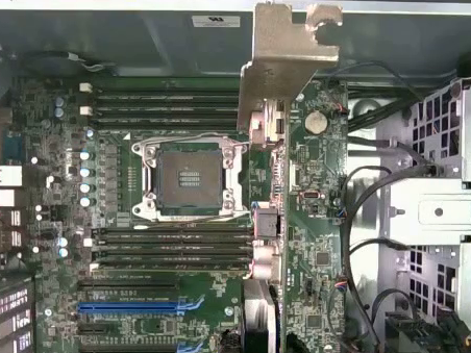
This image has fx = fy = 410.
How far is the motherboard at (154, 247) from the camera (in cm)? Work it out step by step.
Physical size: about 28.7 cm
Edge pixels: (23, 249), (339, 245)
Size in the image = sqrt((339 - 23)^2 + (249 - 245)^2) = 316 px
Depth = focal length * physical size / size in the image = 410 * 28.7 / 316 = 37.2 cm
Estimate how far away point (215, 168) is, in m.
0.37
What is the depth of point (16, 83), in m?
0.36
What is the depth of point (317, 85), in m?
0.37
